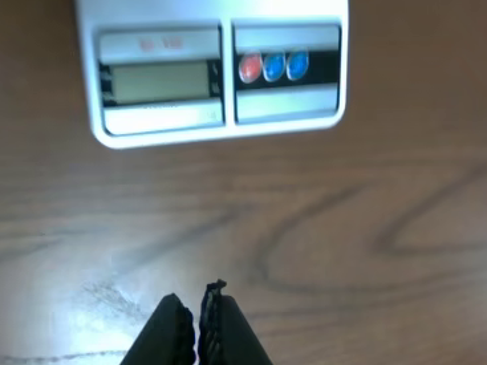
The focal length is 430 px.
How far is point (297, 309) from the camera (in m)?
0.291
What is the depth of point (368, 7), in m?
0.278
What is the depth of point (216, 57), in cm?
23.5
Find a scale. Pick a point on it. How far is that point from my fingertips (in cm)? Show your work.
Where the fingertips would meet: at (195, 321), depth ≈ 9.5 cm
Scale: at (212, 4), depth ≈ 22.8 cm
Forward = object depth - fingertip depth = 22.8 - 9.5 = 13.3 cm
Right of the fingertips ≈ 0.8 cm
Down from the fingertips ≈ -12.1 cm
Total distance = √(forward² + right² + down²) = √(13.3² + 0.8² + (-12.1)²) = 18.0 cm
